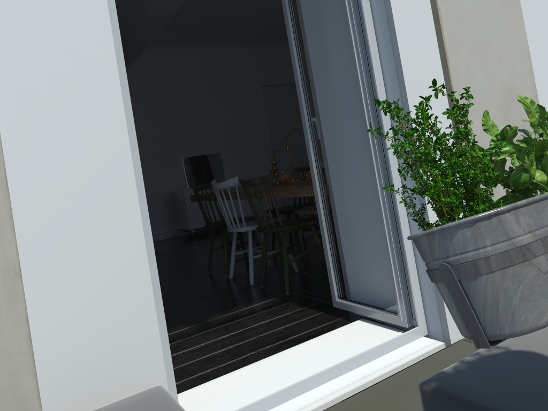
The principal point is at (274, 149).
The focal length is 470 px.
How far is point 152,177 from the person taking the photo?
748 cm

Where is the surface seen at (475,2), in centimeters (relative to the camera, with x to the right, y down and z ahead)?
(95, -69, 222)

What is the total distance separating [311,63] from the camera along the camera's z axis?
1586 centimetres

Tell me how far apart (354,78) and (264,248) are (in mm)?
13833

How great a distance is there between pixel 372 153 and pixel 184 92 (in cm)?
612

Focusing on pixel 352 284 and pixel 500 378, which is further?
pixel 352 284

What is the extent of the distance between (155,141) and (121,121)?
6.31 meters

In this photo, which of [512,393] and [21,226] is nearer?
[512,393]

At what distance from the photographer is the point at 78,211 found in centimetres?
134

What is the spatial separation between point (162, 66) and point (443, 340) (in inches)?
261

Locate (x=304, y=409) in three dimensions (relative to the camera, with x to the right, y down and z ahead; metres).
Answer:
(0.11, 0.91, 1.65)

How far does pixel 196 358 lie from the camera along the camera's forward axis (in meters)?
2.34

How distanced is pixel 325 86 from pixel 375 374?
574 inches

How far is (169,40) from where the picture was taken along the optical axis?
7510 mm

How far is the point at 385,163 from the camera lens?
2.19 metres

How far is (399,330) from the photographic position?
2.21 metres

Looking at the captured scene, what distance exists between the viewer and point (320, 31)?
16.2m

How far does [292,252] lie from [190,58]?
5.35 m

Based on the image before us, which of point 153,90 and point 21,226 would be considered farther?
point 153,90

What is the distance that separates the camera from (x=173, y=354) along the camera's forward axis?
2.44 meters

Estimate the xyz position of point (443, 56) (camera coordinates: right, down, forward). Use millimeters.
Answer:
(750, -407, 2080)

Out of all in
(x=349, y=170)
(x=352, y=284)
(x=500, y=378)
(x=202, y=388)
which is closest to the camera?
(x=500, y=378)

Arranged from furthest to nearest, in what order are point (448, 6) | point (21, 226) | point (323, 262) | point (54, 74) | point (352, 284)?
point (352, 284), point (323, 262), point (448, 6), point (54, 74), point (21, 226)
